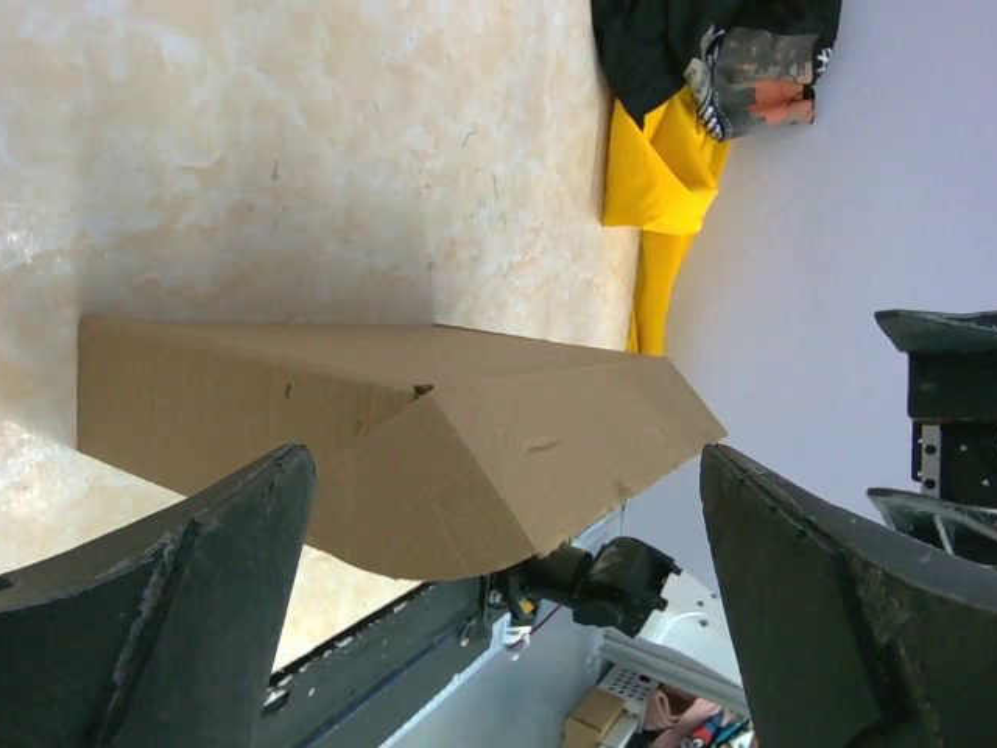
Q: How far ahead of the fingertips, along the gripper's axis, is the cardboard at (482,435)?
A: 0.037 meters
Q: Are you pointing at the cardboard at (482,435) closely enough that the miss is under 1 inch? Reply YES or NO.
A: NO
